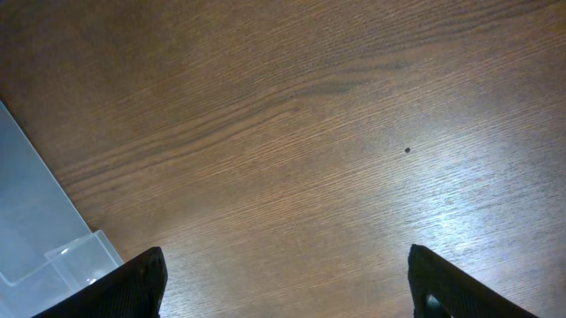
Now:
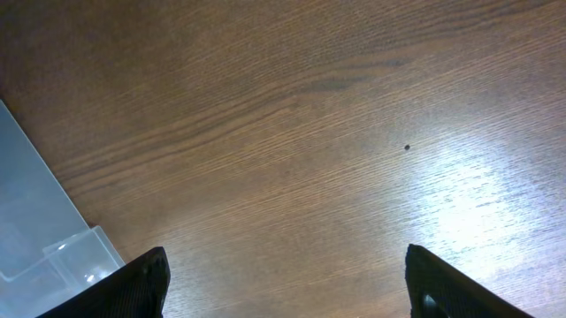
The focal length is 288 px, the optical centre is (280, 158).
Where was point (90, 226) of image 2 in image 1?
[92, 230]
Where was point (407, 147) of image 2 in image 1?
[407, 149]
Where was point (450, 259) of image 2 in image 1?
[452, 261]
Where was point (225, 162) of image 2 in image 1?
[226, 166]
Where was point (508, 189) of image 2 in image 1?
[509, 191]
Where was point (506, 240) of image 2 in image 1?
[508, 242]
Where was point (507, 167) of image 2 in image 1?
[507, 169]
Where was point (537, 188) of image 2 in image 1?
[538, 190]
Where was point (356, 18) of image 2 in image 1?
[356, 23]
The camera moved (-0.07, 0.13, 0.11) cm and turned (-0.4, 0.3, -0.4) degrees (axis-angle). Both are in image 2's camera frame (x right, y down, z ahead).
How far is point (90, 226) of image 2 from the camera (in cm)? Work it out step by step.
Same point in image 1: (92, 230)
Lens distortion: small
Corrected for the turn = (92, 230) rotated by (0.4, -0.3, 0.4) degrees = (90, 227)
Disparity in y = 227 - 226 = 1 px, too small to triangulate
Depth: about 30.0 cm
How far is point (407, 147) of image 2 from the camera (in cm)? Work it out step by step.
Same point in image 1: (407, 149)
Lens distortion: small
Corrected for the turn = (407, 149) rotated by (0.4, -0.3, 0.4) degrees = (405, 148)
Disparity in x = 405 - 407 = -2 px, too small to triangulate
Depth: about 25.8 cm
